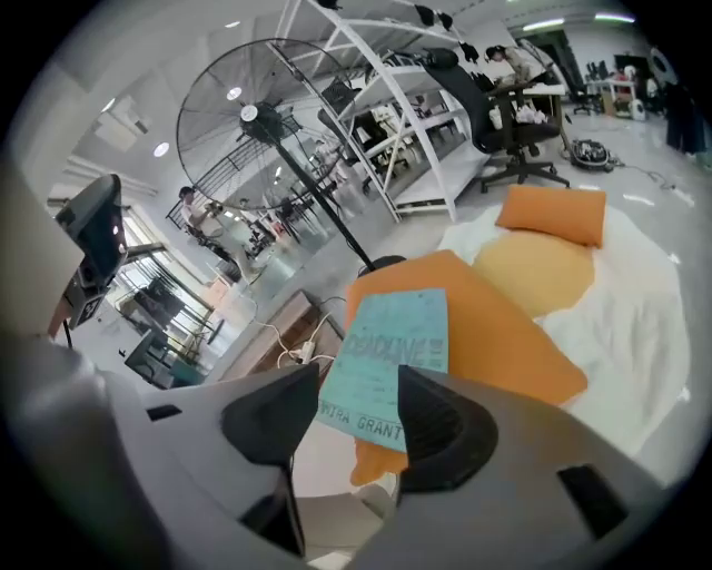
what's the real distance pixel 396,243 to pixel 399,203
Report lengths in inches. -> 15.9 in
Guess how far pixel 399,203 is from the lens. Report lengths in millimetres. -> Estimated at 1408 mm.
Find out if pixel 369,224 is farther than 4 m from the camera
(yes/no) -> No.
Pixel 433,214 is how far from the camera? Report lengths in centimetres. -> Roughly 131.1 cm from the viewpoint.
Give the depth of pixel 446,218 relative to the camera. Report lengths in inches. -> Looks like 45.7 in.
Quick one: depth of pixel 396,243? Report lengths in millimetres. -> The camera is 1350 mm from pixel 396,243.
